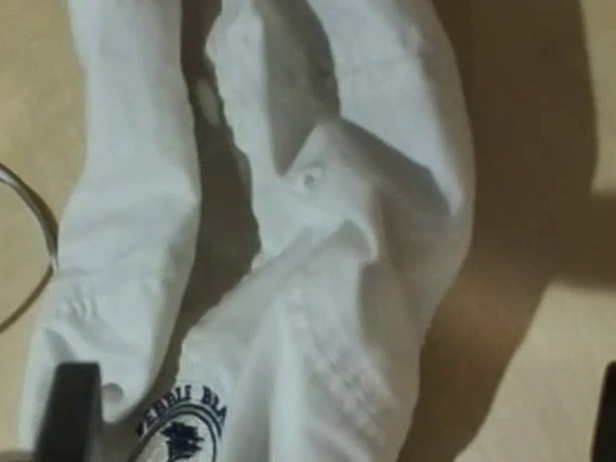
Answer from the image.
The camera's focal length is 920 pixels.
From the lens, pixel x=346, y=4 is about 0.21 m away.
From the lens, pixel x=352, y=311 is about 0.20 m away.
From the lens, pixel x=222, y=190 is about 0.26 m away.
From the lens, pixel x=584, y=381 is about 0.24 m away.
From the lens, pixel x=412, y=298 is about 0.22 m away.
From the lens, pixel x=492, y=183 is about 0.25 m away.
